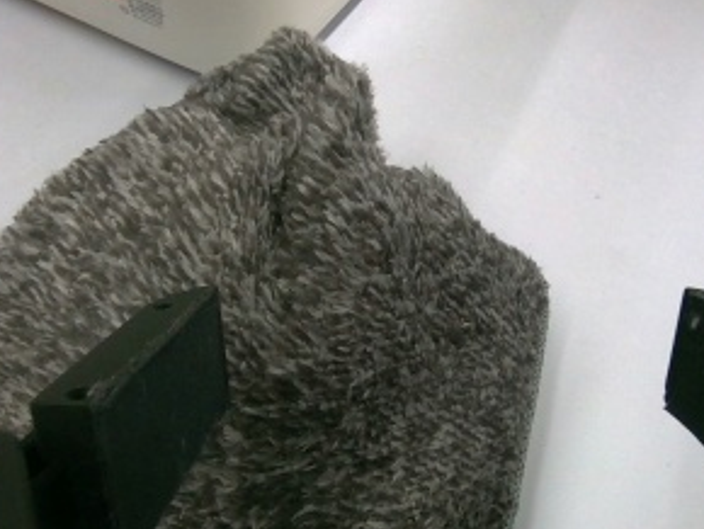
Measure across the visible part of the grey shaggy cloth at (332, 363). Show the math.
Physical size ≈ 14.0 cm
Edge pixels: (40, 191), (521, 475)
Size in pixels = √((521 - 40)² + (475 - 191)²) = 559 px
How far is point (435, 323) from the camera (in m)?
0.12
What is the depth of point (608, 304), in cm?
18.8
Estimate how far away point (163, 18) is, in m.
0.19
